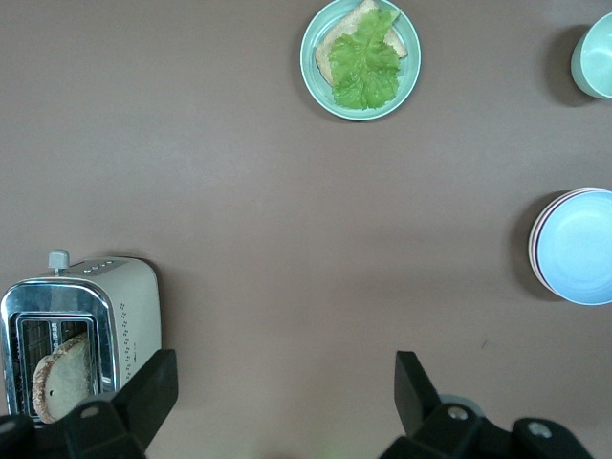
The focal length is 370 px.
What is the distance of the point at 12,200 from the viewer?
2.122 feet

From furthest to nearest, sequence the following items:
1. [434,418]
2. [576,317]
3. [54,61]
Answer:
[576,317], [54,61], [434,418]

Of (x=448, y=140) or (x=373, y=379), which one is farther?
(x=373, y=379)

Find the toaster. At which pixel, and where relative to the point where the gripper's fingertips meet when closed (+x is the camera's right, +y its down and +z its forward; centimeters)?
(80, 330), offset (-31.6, 7.6, 36.1)

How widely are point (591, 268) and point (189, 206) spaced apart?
738 mm

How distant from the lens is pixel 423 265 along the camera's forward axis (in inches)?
26.70

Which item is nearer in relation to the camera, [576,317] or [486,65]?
[486,65]

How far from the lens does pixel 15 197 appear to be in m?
0.647

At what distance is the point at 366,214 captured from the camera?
664mm

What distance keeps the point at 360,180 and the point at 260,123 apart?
0.201m

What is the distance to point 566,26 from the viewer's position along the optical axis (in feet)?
2.085

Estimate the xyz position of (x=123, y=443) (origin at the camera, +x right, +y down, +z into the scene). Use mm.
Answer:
(-43, 48, 85)

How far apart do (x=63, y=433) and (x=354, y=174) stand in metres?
0.597

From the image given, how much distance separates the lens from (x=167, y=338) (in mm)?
683

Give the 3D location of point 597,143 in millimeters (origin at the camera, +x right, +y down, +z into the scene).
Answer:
(518, -161, 660)

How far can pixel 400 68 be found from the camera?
24.39 inches

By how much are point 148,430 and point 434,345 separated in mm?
657

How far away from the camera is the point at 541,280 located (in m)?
0.653
